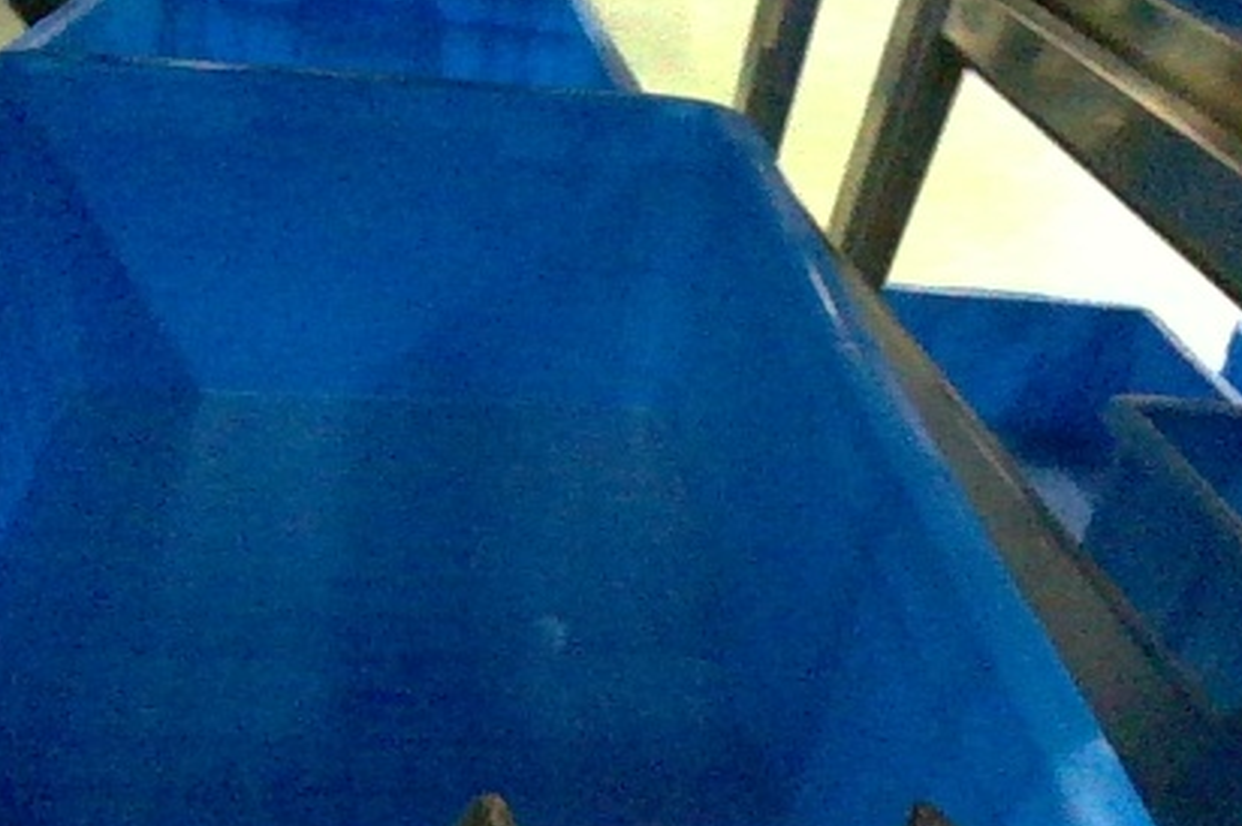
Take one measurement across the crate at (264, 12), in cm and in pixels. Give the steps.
True size: about 33.8 cm
Edge pixels: (73, 0), (603, 35)
Size in pixels = sqrt((603 - 73)^2 + (35 - 0)^2) = 531 px
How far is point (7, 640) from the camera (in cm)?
46.5
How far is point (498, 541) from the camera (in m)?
0.552
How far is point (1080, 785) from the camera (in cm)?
24.5
